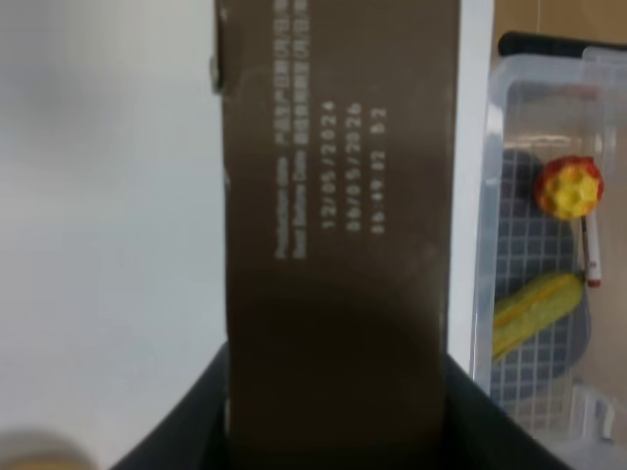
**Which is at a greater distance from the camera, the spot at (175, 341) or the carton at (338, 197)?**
The spot at (175, 341)

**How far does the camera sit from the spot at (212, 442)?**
8.4 centimetres

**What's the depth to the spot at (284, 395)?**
8.4 centimetres

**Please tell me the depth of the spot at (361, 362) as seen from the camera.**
8.3 centimetres

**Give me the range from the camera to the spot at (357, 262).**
8.1 centimetres

